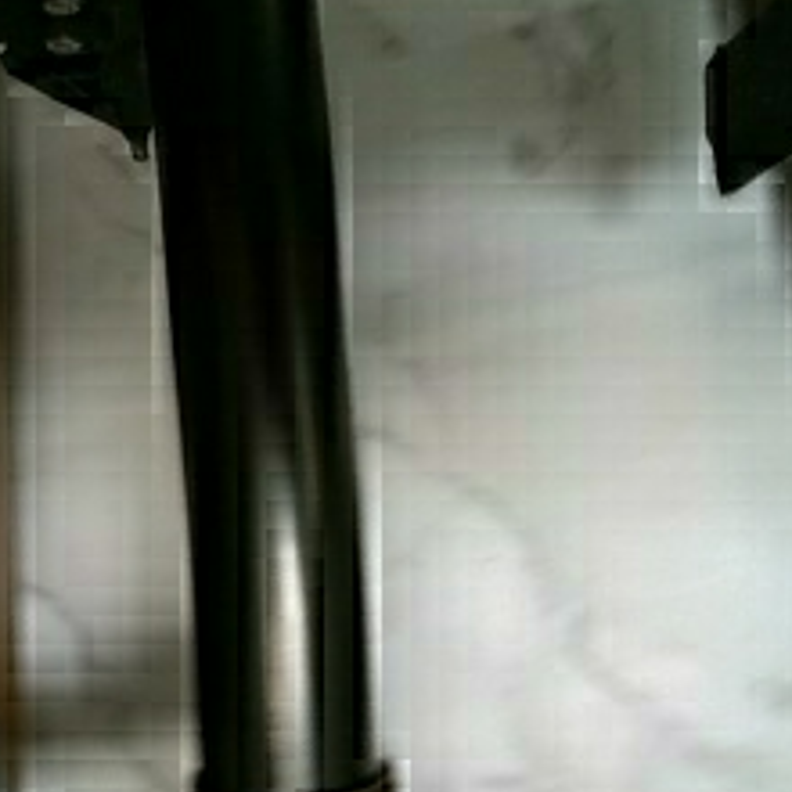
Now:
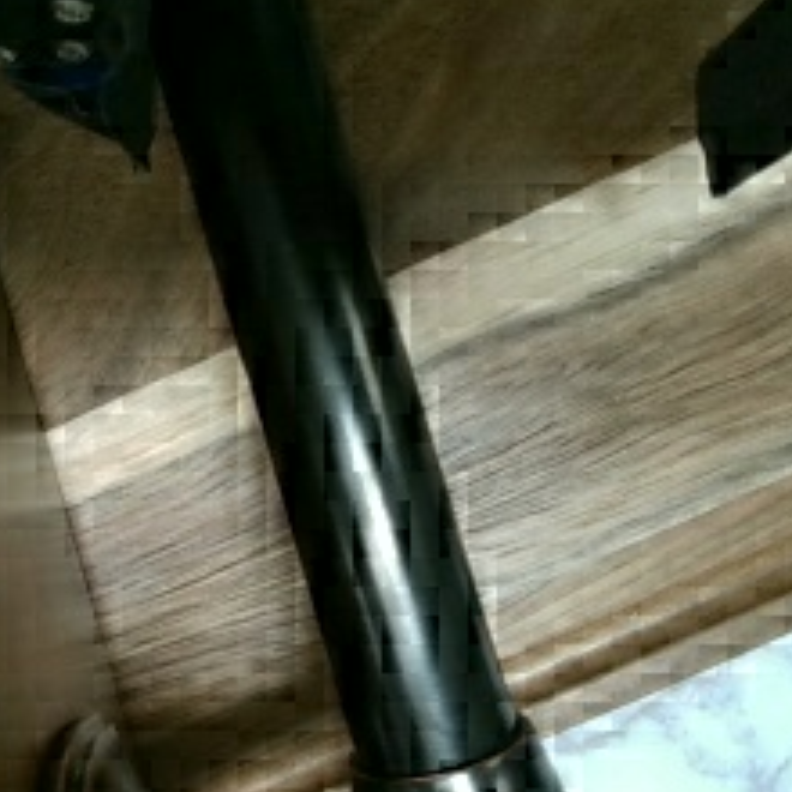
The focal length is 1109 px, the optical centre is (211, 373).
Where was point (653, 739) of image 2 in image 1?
out of view
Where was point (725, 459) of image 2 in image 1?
out of view
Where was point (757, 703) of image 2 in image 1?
out of view
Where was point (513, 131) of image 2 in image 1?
out of view
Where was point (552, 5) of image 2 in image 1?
out of view
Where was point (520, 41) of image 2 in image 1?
out of view
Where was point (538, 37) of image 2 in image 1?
out of view
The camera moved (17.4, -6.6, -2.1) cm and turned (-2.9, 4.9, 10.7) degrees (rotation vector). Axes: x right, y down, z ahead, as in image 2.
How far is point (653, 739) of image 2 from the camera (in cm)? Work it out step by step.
Match in image 1: out of view, so can't triangulate
Estimated depth ≈ 22.2 cm
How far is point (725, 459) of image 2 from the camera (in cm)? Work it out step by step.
Match in image 1: out of view, so can't triangulate
Estimated depth ≈ 20.7 cm
